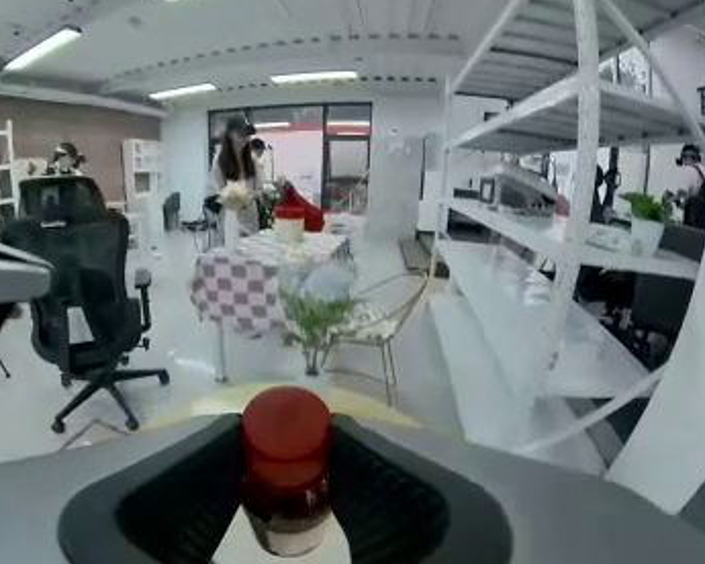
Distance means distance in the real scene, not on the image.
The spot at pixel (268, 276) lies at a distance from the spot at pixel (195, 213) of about 491 centimetres.
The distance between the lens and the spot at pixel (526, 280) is 181 centimetres.
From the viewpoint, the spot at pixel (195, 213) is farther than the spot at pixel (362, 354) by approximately 318 centimetres.
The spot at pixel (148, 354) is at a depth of 178 centimetres.
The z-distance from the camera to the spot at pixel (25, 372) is 125 centimetres.
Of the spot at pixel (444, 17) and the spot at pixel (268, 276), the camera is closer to the spot at pixel (268, 276).
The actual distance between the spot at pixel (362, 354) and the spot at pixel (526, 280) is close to 114 centimetres.
